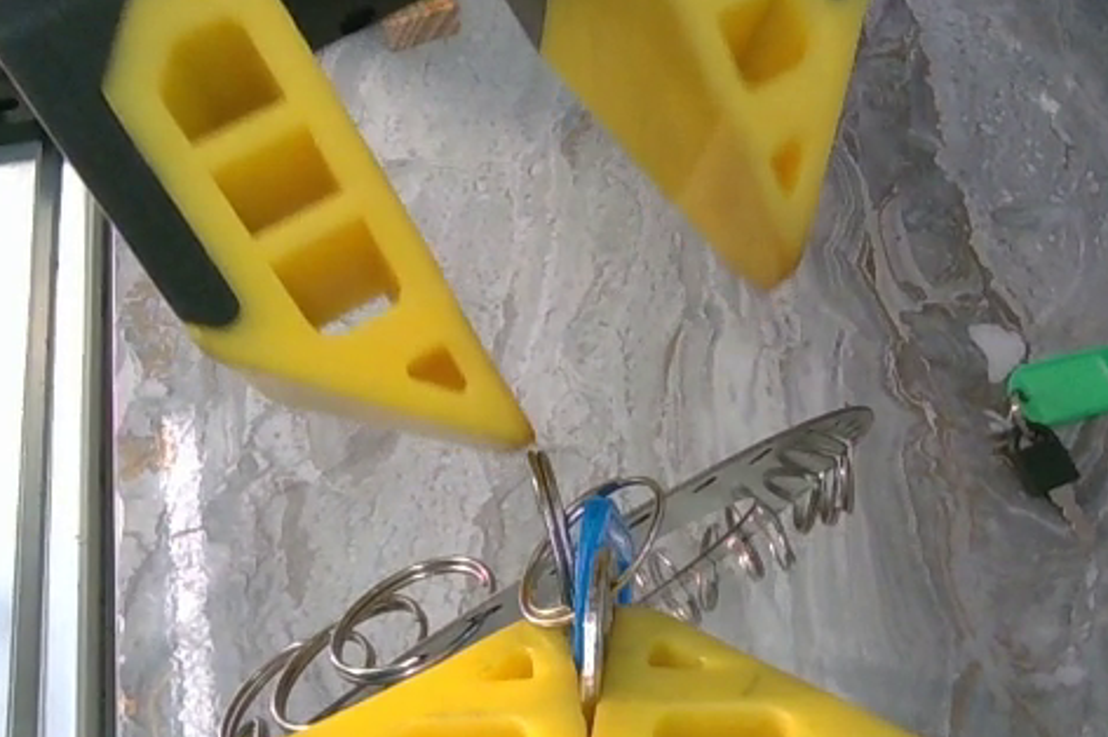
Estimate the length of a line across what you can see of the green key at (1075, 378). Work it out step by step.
Physical span: about 2.2 cm
Endpoints: (1070, 355), (1085, 419)
Span in pixels = sqrt((1085 - 1070)^2 + (419 - 355)^2) = 66 px
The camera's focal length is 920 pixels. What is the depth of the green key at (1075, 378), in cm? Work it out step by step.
Depth = focal length * physical span / span in pixels = 920 * 2.2 / 66 = 30.7 cm
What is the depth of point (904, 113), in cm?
35.9
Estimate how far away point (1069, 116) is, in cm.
36.1
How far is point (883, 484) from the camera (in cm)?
28.9
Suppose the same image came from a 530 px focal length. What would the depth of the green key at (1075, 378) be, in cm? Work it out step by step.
Depth = focal length * physical span / span in pixels = 530 * 2.2 / 66 = 17.7 cm
